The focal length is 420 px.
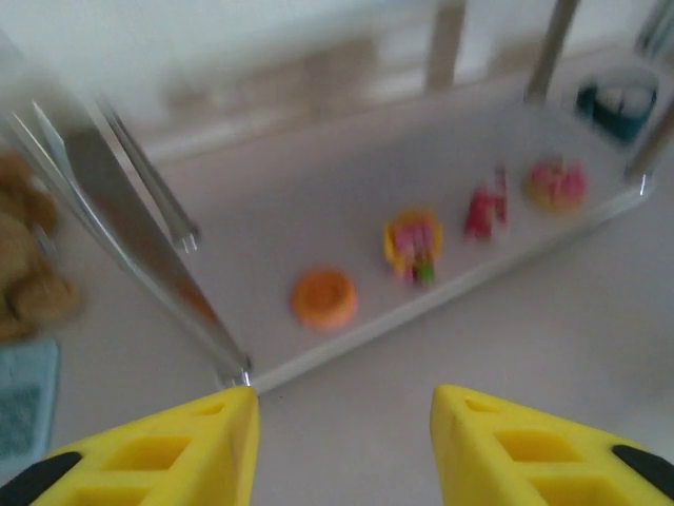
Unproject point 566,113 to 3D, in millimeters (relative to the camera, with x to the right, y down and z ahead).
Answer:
(286, -174, 513)

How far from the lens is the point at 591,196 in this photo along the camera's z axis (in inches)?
17.14

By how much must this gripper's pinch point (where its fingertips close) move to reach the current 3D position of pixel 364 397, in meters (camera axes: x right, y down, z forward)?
(0.024, 0.104, 0.301)

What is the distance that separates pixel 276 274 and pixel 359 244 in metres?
0.087

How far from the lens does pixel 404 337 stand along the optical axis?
0.425 meters

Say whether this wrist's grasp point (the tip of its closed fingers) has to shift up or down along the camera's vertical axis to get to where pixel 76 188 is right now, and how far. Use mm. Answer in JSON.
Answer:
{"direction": "up", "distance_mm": 59}

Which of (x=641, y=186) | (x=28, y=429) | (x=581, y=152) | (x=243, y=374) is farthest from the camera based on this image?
(x=581, y=152)

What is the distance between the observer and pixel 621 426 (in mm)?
370

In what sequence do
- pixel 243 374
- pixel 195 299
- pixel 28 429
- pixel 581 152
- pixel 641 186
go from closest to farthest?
pixel 195 299
pixel 243 374
pixel 28 429
pixel 641 186
pixel 581 152

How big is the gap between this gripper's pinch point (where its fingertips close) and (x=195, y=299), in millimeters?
177

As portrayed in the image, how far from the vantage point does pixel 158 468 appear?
0.072 meters

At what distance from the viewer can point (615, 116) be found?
0.533 m

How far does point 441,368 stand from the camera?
40.6cm

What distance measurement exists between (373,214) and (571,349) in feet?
0.788

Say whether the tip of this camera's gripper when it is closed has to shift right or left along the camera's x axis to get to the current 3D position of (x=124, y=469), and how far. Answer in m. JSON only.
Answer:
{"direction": "left", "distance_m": 0.035}

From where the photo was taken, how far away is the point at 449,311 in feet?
1.443

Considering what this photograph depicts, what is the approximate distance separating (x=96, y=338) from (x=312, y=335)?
0.812 ft

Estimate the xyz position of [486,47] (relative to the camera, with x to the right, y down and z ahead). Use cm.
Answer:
(21.9, -30.2, 60.7)

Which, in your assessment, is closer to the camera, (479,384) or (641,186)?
(479,384)

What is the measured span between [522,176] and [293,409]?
0.344m

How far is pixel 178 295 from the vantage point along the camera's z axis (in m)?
0.230

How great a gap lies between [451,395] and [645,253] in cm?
50.7

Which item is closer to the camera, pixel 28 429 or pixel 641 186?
pixel 28 429

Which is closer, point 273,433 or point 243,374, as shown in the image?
point 243,374

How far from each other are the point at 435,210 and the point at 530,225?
0.095m

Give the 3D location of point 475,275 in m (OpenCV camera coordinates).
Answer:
(0.130, 0.022, 0.391)

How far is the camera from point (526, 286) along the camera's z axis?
1.485ft
